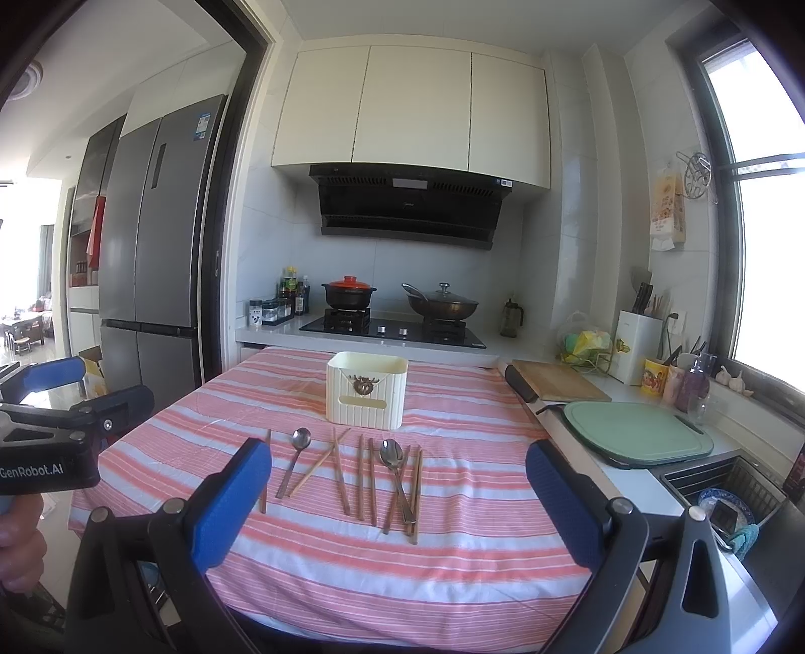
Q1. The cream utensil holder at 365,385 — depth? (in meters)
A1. 0.598 m

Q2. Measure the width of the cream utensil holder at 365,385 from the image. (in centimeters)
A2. 15.6 cm

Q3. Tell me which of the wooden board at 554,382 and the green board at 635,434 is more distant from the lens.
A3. the wooden board

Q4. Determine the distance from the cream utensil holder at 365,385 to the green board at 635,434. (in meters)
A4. 0.574 m

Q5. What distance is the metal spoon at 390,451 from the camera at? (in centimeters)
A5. 51.7 cm

